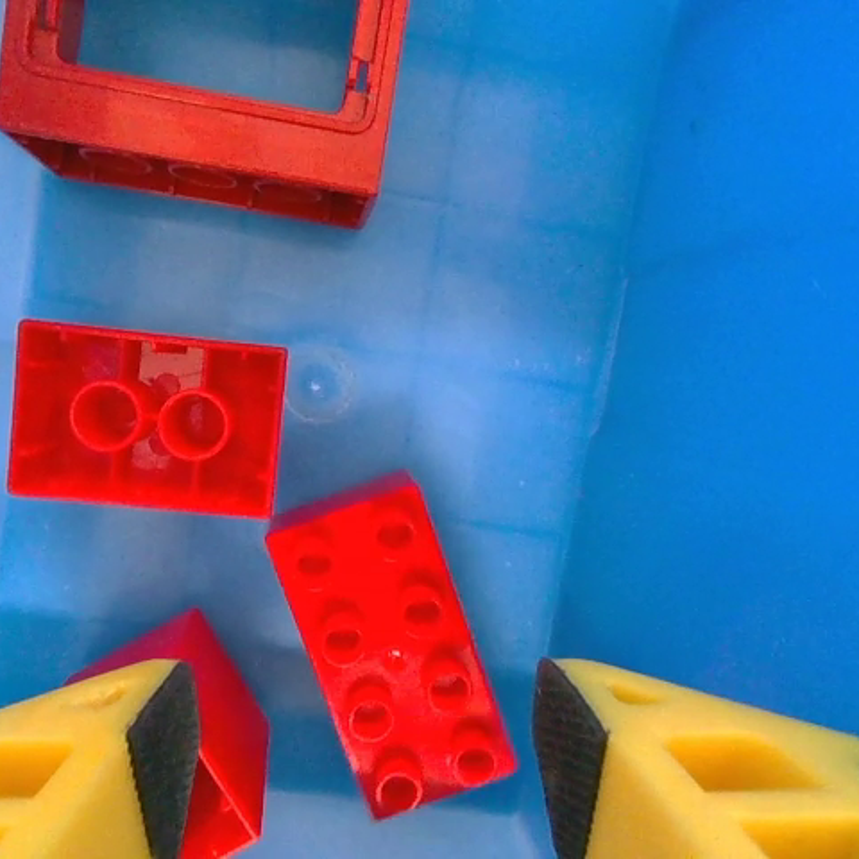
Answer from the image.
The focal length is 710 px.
distance camera the red lego brick at x=133, y=419
I need it in inches.
Answer: approximately 5 in
Please, the length of the red lego brick at x=133, y=419 in inches?
Answer: approximately 2 in
